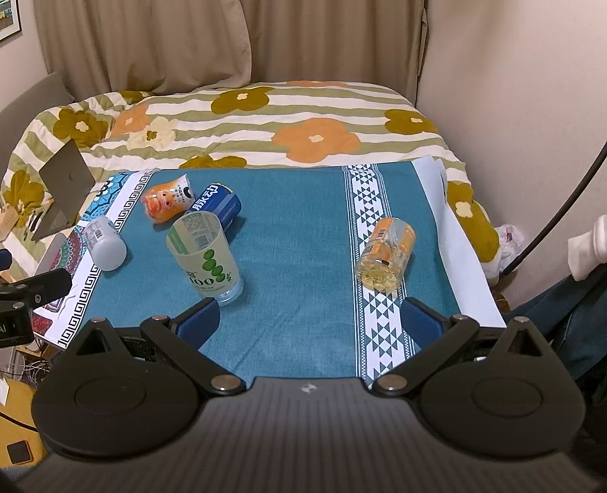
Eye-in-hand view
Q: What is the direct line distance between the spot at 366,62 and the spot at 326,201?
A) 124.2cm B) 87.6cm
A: A) 124.2cm
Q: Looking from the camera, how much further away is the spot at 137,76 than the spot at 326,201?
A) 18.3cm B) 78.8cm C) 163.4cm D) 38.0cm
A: B) 78.8cm
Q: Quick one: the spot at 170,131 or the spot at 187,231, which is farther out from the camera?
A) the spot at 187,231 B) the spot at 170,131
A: B) the spot at 170,131
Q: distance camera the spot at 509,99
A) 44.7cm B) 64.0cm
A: B) 64.0cm
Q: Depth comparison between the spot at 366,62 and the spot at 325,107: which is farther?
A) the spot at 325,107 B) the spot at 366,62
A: B) the spot at 366,62
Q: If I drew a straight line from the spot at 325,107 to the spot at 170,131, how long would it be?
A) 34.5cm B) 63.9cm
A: B) 63.9cm
